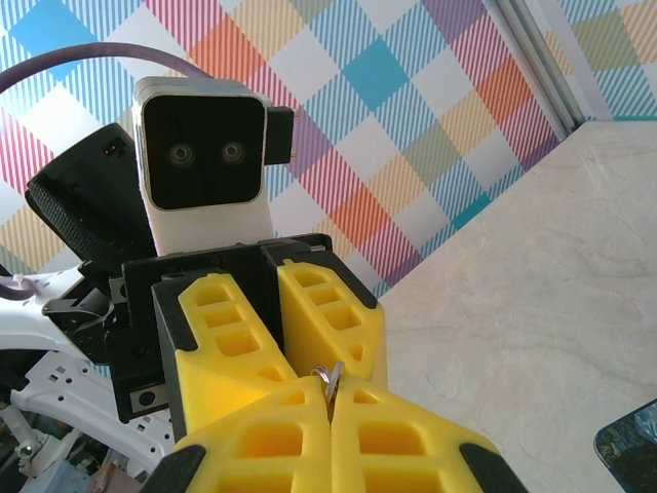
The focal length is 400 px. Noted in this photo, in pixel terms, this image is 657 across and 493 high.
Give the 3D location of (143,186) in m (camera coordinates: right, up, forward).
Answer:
(-0.067, 0.023, 0.150)

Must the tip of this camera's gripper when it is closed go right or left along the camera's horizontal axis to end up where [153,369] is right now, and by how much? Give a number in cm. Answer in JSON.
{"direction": "left", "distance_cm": 6.7}

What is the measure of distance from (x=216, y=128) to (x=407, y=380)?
469 millimetres

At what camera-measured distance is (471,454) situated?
0.198ft

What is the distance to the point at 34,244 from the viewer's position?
0.660 metres

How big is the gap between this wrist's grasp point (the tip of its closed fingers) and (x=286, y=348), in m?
0.057

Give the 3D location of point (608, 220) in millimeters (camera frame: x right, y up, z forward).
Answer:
(359, 35, 504)

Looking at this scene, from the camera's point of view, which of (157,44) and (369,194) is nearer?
(157,44)

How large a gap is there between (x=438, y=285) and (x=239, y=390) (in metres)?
0.583

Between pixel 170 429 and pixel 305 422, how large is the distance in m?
0.446

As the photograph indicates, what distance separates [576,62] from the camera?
0.664m

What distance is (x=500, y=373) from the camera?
1.460 feet

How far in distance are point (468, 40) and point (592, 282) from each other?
47.1 cm

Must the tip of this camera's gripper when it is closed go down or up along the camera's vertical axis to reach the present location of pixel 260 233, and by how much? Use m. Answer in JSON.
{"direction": "up", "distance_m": 0.041}

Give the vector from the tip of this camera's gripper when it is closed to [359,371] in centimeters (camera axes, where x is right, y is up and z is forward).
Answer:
(0.8, 0.3, 1.1)

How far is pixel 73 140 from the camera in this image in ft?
2.049

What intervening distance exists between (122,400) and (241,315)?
0.243ft

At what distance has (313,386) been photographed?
8.5 cm

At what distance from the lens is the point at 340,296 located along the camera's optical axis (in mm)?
136

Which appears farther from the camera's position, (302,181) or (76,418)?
(302,181)

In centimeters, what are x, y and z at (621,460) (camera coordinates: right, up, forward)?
(18.8, -13.4, 25.2)

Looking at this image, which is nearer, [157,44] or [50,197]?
[50,197]

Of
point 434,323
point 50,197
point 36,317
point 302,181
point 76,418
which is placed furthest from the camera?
point 302,181

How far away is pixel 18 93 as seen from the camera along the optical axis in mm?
593

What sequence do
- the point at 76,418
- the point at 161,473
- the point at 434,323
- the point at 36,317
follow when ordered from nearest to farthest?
the point at 161,473 < the point at 36,317 < the point at 76,418 < the point at 434,323

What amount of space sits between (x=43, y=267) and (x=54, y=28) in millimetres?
373

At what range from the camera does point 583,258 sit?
1.595 ft
